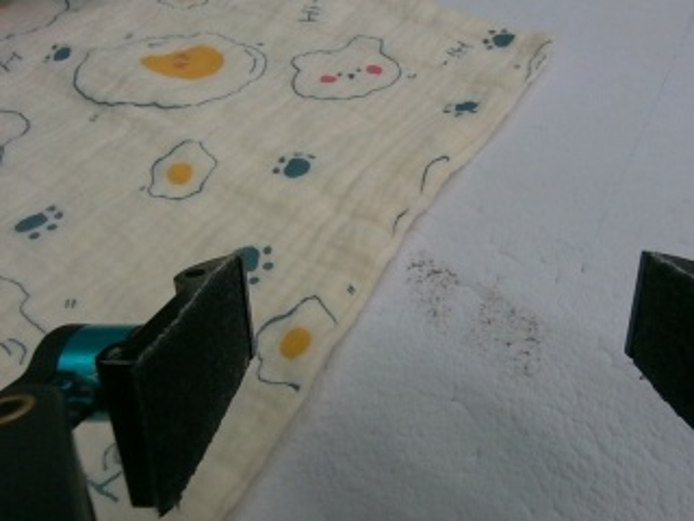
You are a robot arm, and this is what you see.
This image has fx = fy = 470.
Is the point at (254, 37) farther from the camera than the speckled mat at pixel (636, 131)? Yes
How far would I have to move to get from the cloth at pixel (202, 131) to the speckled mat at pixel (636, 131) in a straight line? About 186 mm
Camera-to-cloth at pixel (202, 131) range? About 209 mm
